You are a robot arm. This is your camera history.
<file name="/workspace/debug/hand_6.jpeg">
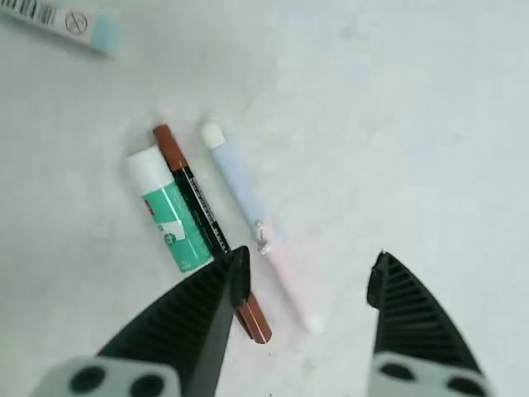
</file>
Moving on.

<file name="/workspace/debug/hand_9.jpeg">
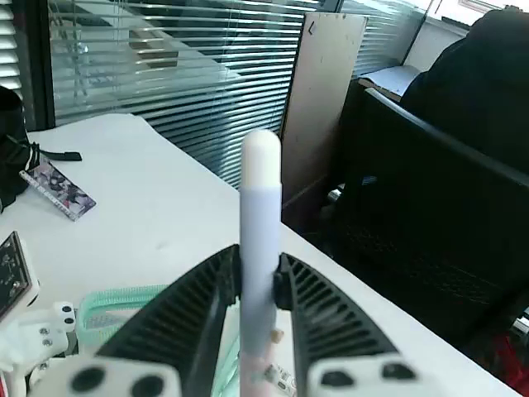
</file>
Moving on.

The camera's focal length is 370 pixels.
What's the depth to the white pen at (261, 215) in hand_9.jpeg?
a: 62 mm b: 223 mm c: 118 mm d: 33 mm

c

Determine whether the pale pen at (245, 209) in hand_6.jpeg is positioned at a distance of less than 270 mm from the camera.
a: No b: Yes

b

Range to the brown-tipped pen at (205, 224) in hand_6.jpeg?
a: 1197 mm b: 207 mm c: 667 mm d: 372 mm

b

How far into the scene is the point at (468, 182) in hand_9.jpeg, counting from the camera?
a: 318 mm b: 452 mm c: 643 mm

c

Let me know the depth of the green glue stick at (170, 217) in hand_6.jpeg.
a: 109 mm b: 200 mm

b

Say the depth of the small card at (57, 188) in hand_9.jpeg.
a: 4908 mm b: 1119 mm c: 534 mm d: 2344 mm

c

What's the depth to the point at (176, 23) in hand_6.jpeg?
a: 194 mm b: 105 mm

a

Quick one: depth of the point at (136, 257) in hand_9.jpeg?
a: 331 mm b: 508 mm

b

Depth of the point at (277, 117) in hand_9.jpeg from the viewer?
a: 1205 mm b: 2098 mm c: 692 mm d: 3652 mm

a

